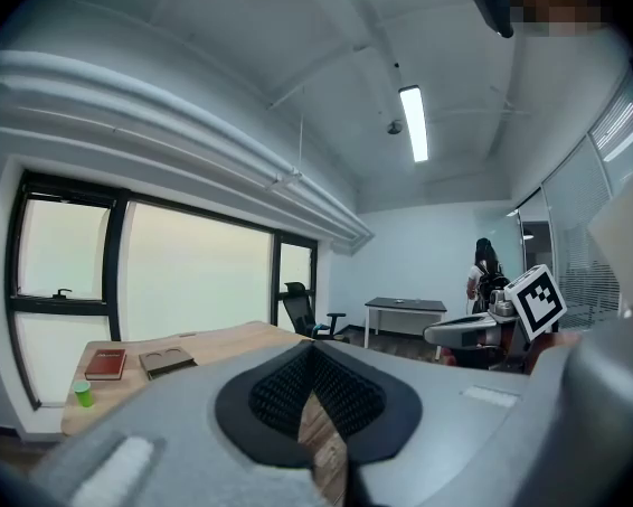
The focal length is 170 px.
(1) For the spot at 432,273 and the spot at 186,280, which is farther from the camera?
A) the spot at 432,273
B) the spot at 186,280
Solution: A)
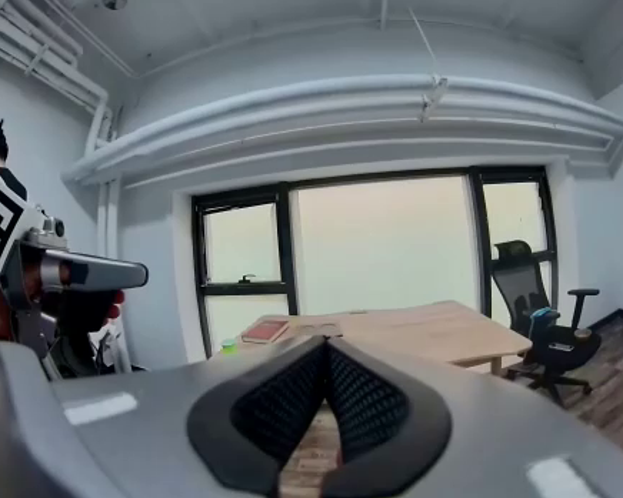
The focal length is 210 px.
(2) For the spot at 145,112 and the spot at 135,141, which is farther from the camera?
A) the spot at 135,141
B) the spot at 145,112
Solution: B)
